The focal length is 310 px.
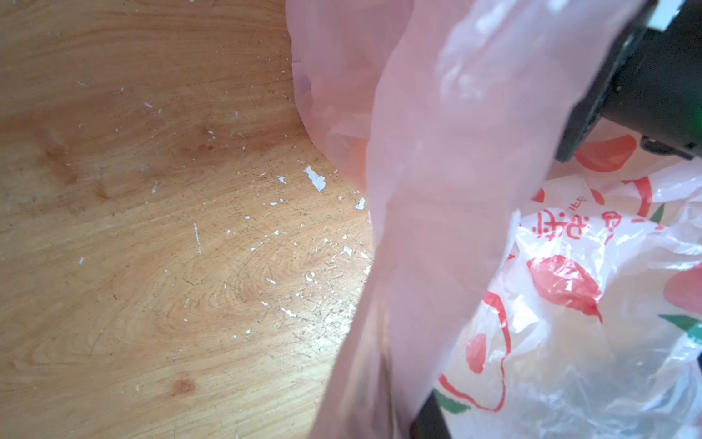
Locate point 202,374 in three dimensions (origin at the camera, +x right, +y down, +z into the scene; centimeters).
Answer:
(-10.9, 10.7, 25.8)

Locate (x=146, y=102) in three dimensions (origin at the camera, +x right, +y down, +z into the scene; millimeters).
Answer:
(-140, -77, 228)

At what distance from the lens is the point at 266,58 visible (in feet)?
0.739

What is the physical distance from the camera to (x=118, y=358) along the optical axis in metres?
0.253

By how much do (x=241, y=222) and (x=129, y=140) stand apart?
9.0 cm

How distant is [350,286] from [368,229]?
4.5cm

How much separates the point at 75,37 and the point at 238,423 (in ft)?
0.919

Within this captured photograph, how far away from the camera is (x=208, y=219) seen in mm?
241

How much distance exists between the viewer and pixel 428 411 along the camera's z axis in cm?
7.1

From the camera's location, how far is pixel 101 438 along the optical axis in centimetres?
26.1

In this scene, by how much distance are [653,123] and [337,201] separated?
0.629 ft

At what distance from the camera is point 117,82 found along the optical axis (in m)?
0.225

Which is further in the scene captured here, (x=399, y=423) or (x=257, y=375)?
(x=257, y=375)

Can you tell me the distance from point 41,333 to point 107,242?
7.1 centimetres

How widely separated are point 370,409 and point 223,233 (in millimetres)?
200

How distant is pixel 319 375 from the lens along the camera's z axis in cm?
26.3

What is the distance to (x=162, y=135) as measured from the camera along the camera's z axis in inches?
9.10

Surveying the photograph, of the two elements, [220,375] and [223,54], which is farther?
[220,375]

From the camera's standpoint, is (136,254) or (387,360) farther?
(136,254)

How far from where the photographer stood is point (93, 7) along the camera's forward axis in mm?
217

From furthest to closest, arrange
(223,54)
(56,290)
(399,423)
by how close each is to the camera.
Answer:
(56,290) → (223,54) → (399,423)

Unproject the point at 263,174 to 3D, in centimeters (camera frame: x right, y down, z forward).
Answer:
(-6.3, -3.2, 23.8)

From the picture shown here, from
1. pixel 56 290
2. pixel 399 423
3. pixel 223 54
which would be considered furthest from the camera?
pixel 56 290
